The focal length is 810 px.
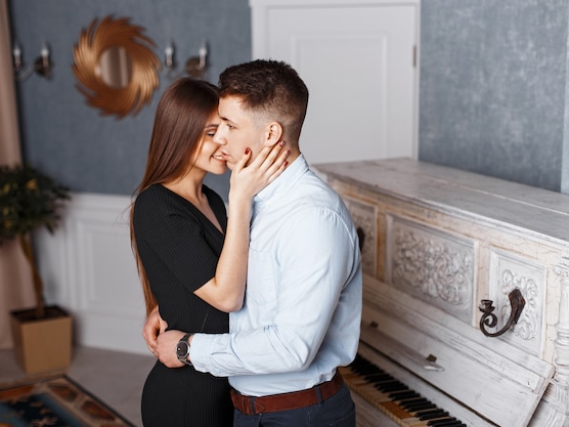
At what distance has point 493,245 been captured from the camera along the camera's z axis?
7.43 feet

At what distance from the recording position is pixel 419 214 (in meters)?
2.60

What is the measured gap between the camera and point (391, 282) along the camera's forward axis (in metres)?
2.84

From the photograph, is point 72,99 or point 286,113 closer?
point 286,113

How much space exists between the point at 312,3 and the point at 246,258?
2.64 metres

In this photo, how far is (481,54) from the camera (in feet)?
10.3

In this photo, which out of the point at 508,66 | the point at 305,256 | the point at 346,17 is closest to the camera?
the point at 305,256

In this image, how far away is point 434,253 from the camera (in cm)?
256

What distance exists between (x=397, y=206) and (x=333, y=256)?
3.44ft

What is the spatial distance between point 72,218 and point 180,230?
10.7ft

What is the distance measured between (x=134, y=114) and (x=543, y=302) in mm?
3300

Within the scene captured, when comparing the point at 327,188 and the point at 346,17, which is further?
the point at 346,17

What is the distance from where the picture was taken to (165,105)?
224cm

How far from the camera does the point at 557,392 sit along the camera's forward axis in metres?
2.07

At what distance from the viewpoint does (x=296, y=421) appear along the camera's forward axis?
1.92 metres

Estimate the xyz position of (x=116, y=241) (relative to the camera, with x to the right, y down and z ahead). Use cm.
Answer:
(-105, 17, 505)

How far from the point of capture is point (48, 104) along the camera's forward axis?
5082 mm

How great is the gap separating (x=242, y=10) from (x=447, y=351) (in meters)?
2.62

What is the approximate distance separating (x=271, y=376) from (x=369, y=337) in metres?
0.97

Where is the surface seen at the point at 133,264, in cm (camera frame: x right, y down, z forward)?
(-93, 32, 502)

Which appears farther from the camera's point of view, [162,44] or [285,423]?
[162,44]

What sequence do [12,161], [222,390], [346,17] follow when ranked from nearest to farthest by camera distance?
1. [222,390]
2. [346,17]
3. [12,161]

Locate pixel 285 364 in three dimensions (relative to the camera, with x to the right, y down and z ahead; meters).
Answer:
(0.00, 0.32, 1.74)
